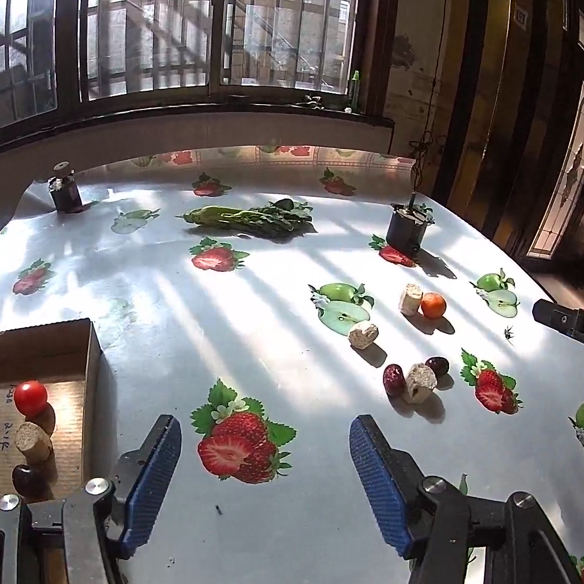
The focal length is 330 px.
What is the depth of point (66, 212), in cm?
52.8
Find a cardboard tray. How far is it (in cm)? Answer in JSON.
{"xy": [92, 359], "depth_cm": 25.4}
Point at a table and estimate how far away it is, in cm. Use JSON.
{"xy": [267, 316], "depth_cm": 33.9}
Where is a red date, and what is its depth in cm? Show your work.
Position in the image: (393, 378)
Edge pixels: (389, 364), (398, 397)
Size in pixels = sqrt((398 - 389)^2 + (397 - 364)^2) = 34 px
Physical size ≈ 3.0 cm
Depth = focal length * physical size / size in pixels = 330 * 3.0 / 34 = 29.1 cm
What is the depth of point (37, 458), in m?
0.194
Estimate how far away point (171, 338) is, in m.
0.308
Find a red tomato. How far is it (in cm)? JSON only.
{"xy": [29, 397], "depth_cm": 21.6}
